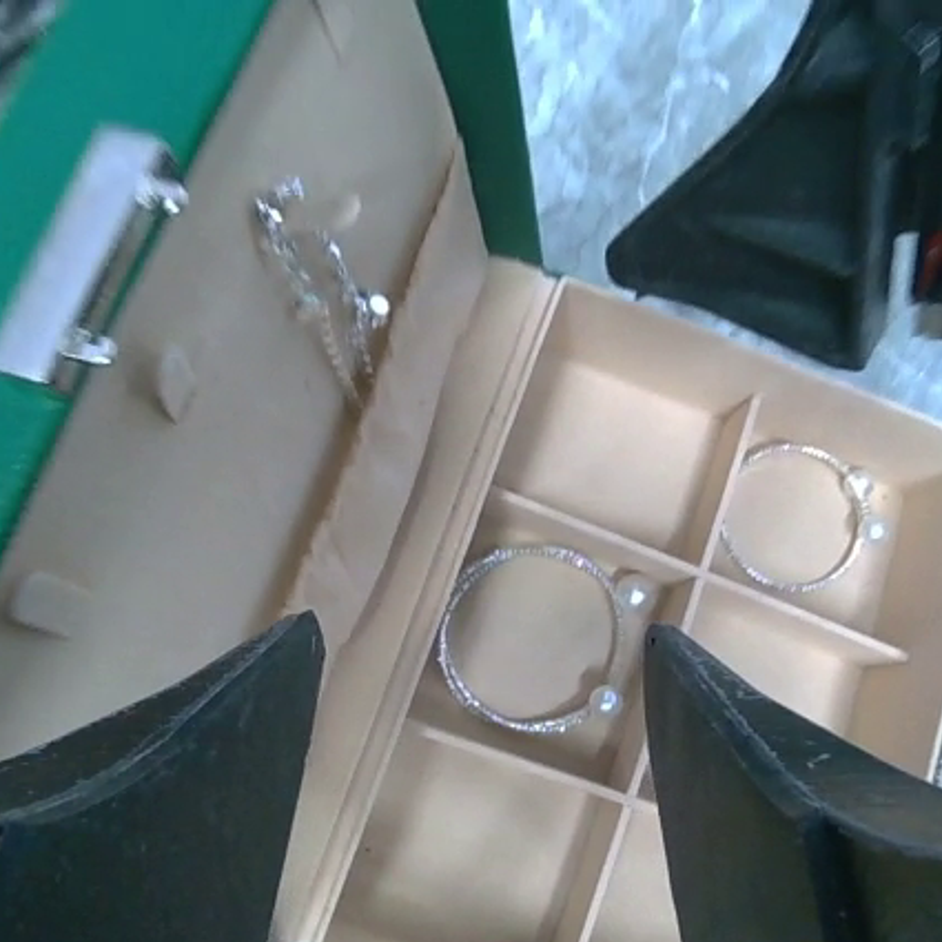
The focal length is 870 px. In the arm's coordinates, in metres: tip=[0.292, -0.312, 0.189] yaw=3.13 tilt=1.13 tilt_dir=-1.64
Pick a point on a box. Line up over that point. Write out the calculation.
Box: pixel (475, 887)
Spot straight below the gripper: (436, 698)
Offset right in the picture ≈ 0.017 m
Offset up in the picture ≈ -0.064 m
Picture right, in the arm's axes = (cos(yaw), sin(yaw)) = (cos(3.13), sin(3.13)) = (-1.000, 0.012)
Picture up, in the arm's axes = (-sin(yaw), cos(yaw)) = (-0.012, -1.000)
Move = offset right × picture right + offset up × picture up = 0.017 × (-1.000, 0.012) + (-0.064) × (-0.012, -1.000) = (-0.016, 0.064) m
Goal = tip + move = (0.292, -0.312) + (-0.016, 0.064) = (0.276, -0.248) m
Length of the move = √((-0.016)² + 0.064²) = 0.066 m
Already lined up (within 0.02 m)? 0.066 ≥ 0.02, so no
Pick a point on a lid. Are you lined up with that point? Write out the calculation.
Lid: pixel (207, 442)
Spot straight below the gripper: (436, 698)
Offset right in the picture ≈ -0.050 m
Offset up in the picture ≈ 0.036 m
Picture right, in the arm's axes = (cos(yaw), sin(yaw)) = (cos(3.13), sin(3.13)) = (-1.000, 0.012)
Picture up, in the arm's axes = (-sin(yaw), cos(yaw)) = (-0.012, -1.000)
Move = offset right × picture right + offset up × picture up = -0.050 × (-1.000, 0.012) + 0.036 × (-0.012, -1.000) = (0.050, -0.037) m
Goal = tip + move = (0.292, -0.312) + (0.050, -0.037) = (0.342, -0.349) m
Length of the move = √(0.050² + (-0.037)²) = 0.062 m
Lined up (within 0.02 m)? 0.062 ≥ 0.02, so no
